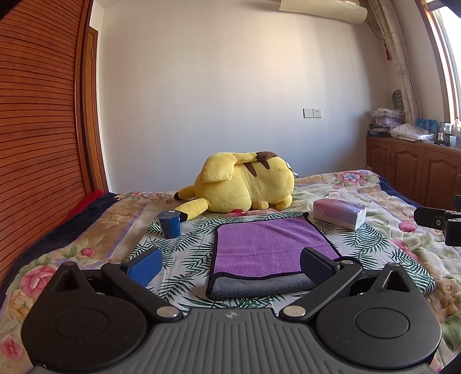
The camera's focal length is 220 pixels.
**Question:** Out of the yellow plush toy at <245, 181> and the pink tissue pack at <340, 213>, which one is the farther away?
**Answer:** yellow plush toy

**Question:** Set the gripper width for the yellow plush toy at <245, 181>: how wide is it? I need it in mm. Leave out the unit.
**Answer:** 212

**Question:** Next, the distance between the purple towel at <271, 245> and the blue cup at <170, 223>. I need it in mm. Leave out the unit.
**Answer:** 269

